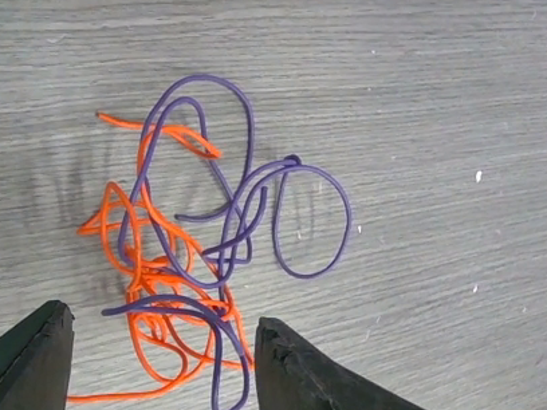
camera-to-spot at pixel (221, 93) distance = 228 mm
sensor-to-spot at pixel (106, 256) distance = 209 mm
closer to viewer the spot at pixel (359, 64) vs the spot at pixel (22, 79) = the spot at pixel (22, 79)
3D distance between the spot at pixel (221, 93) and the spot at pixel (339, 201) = 78 mm
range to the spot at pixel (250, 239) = 244 mm
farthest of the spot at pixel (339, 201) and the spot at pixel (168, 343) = the spot at pixel (339, 201)
